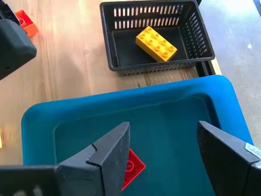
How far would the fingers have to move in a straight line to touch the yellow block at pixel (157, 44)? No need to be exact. 22 cm.
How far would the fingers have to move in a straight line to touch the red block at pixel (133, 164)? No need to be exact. 14 cm.
